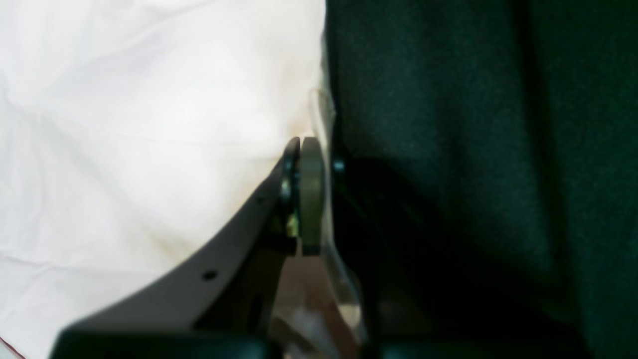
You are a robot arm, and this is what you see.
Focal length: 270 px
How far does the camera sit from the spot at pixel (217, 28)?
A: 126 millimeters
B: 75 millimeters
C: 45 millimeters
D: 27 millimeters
A
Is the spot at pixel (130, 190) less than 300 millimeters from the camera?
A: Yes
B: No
A
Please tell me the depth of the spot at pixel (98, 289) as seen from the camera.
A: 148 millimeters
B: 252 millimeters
A
